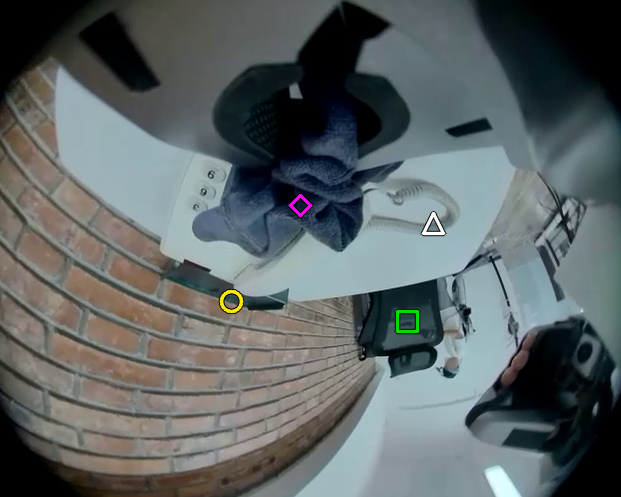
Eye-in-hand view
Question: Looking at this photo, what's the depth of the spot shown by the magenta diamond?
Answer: The spot shown by the magenta diamond sits about 64 millimetres away.

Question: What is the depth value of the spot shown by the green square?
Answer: Close to 798 millimetres.

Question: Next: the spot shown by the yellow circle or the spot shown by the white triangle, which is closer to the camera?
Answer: Going with the spot shown by the white triangle.

